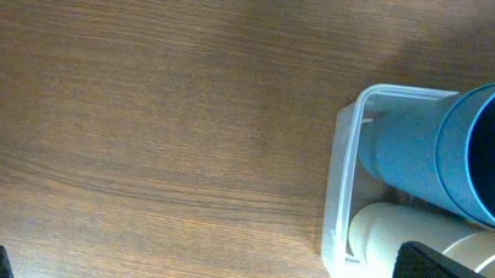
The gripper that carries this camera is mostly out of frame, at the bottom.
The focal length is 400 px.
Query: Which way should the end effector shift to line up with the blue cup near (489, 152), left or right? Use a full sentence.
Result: To reach the blue cup near (489, 152), the hand has to go right.
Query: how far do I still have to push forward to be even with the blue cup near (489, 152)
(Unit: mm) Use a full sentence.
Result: The blue cup near (489, 152) lies ahead of the gripper tips, along the gripper axis, by 189 millimeters.
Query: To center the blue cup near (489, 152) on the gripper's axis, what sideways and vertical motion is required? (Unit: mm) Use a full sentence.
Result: The gripper should go 213 millimeters to the right and 78 millimeters down.
